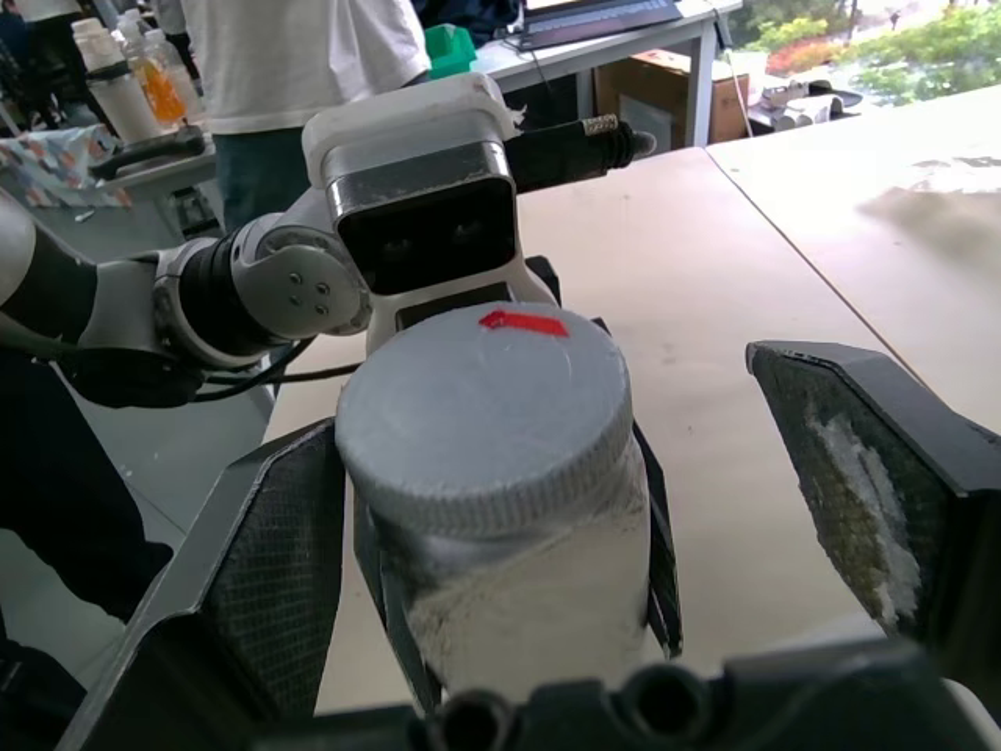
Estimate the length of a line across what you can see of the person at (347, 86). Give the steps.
True size ≈ 34.9 cm
Endpoints: (206, 115), (429, 70)
Apparent size = √((429 - 206)² + (115 - 70)²) = 227 px
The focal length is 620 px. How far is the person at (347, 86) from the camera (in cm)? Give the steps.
Depth = focal length · true size / apparent size = 620 · 34.9 / 227 = 95.3 cm
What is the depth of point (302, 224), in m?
0.239
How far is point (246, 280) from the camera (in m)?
0.255
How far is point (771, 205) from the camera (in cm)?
52.0
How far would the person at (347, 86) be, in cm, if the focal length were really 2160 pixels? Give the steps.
Depth = focal length · true size / apparent size = 2160 · 34.9 / 227 = 332.1 cm
